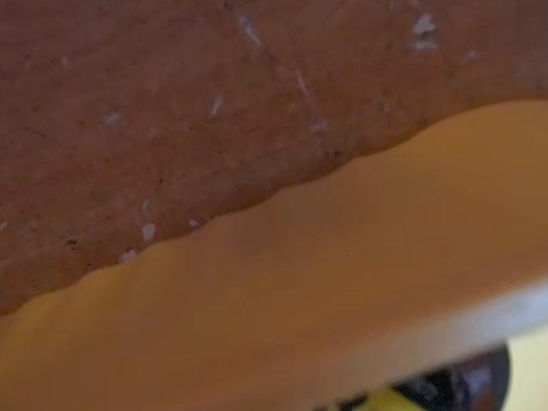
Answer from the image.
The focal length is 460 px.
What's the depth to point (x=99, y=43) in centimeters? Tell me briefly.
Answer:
The range from the camera to point (x=99, y=43) is 9.0 centimeters.
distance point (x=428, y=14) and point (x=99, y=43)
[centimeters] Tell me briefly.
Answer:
The estimated distance from point (x=99, y=43) to point (x=428, y=14) is 6.5 centimeters.
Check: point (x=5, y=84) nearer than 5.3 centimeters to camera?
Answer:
No
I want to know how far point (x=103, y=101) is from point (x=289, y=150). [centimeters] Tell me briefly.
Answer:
Between point (x=103, y=101) and point (x=289, y=150), the distance is 4.0 centimeters.
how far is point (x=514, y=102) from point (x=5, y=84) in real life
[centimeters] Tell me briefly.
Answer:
Measured point to point, point (x=5, y=84) and point (x=514, y=102) are 10.6 centimeters apart.
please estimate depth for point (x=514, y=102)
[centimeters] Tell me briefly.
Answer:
The camera is separated from point (x=514, y=102) by 10.2 centimeters.
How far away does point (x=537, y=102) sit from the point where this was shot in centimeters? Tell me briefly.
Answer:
From the viewpoint of this photo, point (x=537, y=102) is 10.1 centimeters away.
